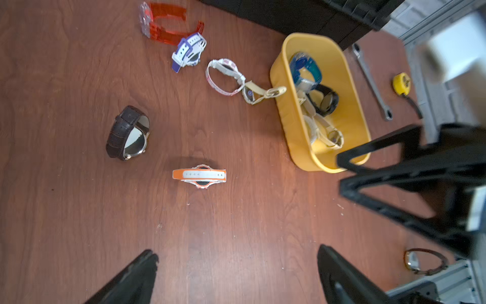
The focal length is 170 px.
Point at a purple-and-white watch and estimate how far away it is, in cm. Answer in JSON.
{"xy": [188, 51], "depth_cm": 26.1}
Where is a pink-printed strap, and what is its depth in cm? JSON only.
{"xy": [224, 76], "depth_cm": 31.4}
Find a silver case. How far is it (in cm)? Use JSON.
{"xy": [127, 133], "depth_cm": 19.0}
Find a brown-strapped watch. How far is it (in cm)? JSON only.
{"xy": [423, 260], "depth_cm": 42.9}
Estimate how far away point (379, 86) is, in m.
0.503
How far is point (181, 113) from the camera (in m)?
0.273
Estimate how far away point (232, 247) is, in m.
0.264
